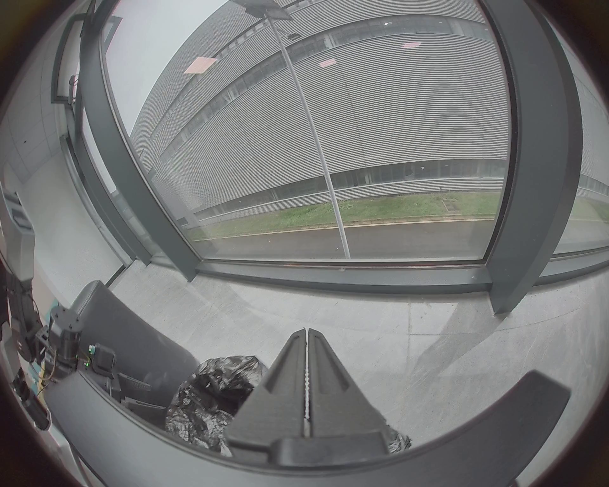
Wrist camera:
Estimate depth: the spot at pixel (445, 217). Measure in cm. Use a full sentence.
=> Along the camera's viewing axis, the spot at pixel (445, 217) is 32.7 centimetres out.
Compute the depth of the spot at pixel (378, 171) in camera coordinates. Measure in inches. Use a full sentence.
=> In camera coordinates, the spot at pixel (378, 171) has a depth of 13.3 inches.
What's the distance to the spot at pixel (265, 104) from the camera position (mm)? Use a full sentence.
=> From the lens, the spot at pixel (265, 104) is about 316 millimetres away.
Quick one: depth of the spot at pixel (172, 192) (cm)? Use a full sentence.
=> The spot at pixel (172, 192) is at a depth of 66.7 centimetres.
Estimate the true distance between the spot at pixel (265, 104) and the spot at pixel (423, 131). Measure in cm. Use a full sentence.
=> The spot at pixel (265, 104) and the spot at pixel (423, 131) sit about 35.6 centimetres from each other.
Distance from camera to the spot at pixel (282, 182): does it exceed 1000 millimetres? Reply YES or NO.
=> NO
